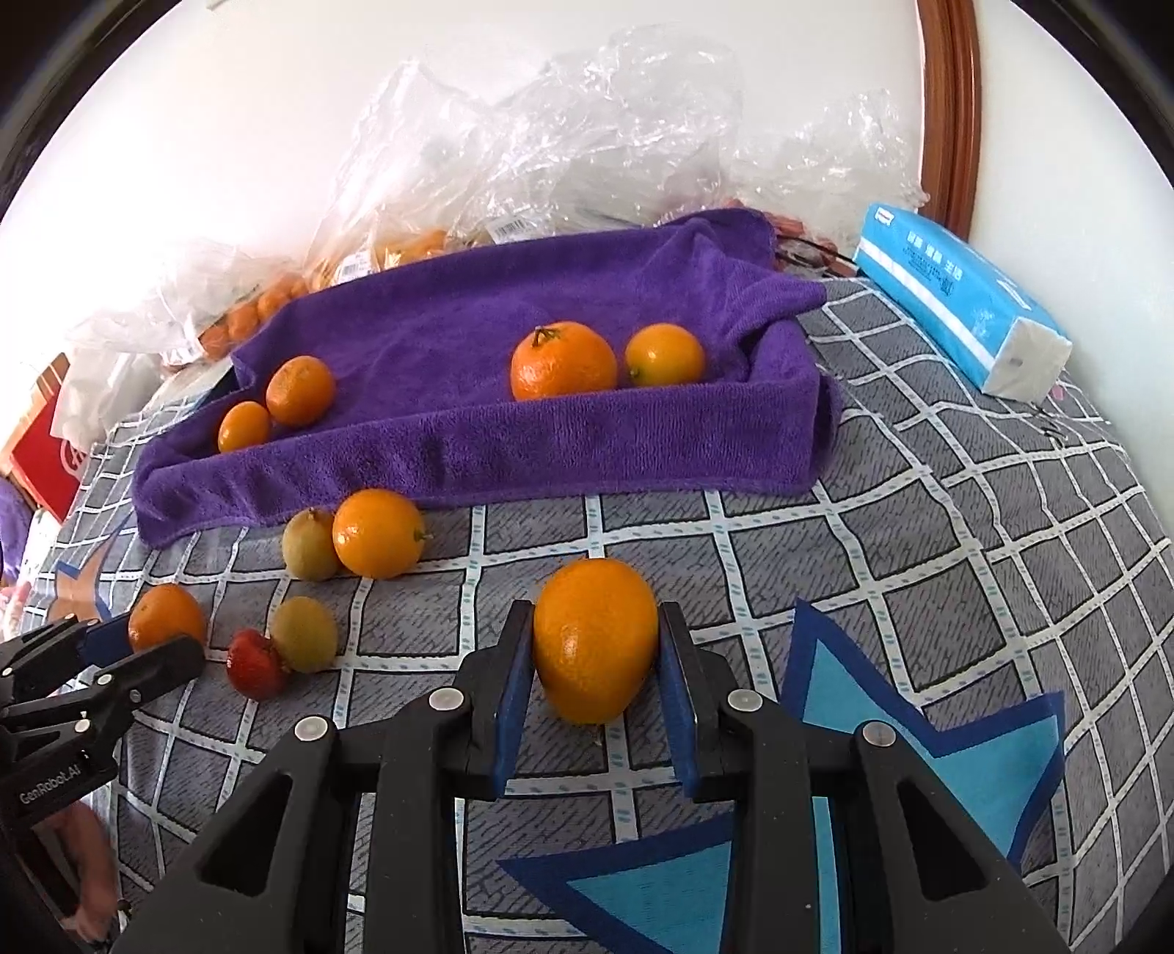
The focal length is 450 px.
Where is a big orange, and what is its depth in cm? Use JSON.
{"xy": [596, 627], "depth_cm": 9.9}
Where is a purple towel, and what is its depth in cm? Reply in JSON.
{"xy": [425, 419], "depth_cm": 14.6}
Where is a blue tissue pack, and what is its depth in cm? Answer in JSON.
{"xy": [902, 263], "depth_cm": 21.6}
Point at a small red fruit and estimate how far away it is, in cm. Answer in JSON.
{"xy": [254, 667], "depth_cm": 10.8}
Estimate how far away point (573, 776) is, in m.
0.100
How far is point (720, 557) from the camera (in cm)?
14.2
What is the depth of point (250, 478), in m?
0.153
